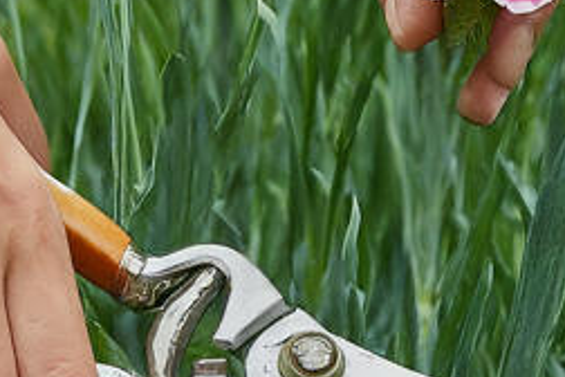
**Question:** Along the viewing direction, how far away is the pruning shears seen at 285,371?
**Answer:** About 0.591 m.

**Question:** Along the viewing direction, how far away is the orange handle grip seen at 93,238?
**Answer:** About 0.582 m.

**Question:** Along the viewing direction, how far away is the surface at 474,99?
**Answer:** About 0.611 m.

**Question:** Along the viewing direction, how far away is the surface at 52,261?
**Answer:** About 0.537 m.

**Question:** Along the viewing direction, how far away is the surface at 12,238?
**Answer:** About 0.531 m.

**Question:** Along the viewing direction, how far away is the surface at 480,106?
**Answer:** About 0.612 m.

